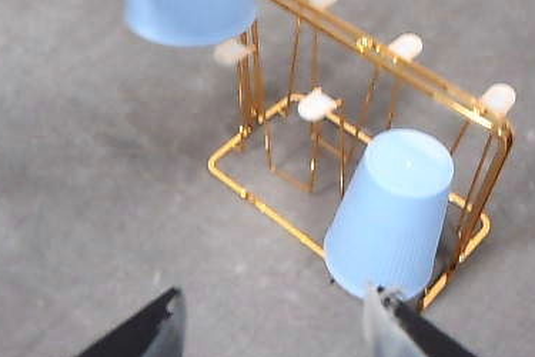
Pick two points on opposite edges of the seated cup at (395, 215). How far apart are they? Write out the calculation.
Actual span ≈ 6.8 cm
Edges: (342, 202), (443, 227)
Span in pixels = √((443 - 342)² + (227 - 202)²) = 104 px
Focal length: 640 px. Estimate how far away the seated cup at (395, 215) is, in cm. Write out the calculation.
Depth = focal length · actual span / span in pixels = 640 · 6.8 / 104 = 41.8 cm
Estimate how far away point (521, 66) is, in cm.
67.4
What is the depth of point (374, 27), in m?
0.704
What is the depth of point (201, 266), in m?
0.516
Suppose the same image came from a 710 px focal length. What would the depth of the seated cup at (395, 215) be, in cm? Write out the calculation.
Depth = focal length · actual span / span in pixels = 710 · 6.8 / 104 = 46.4 cm
